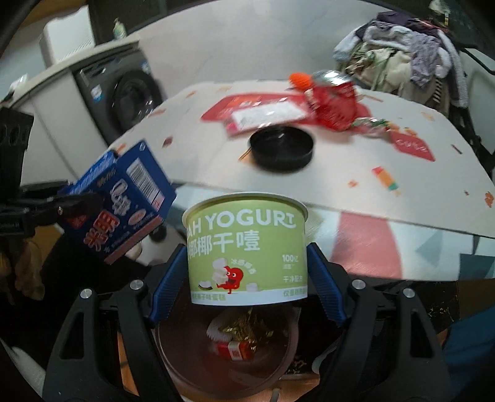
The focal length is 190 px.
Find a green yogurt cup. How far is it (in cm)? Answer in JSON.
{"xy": [247, 250], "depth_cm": 8.2}
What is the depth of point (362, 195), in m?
0.192
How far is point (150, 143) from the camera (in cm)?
36.5
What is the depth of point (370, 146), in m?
0.248
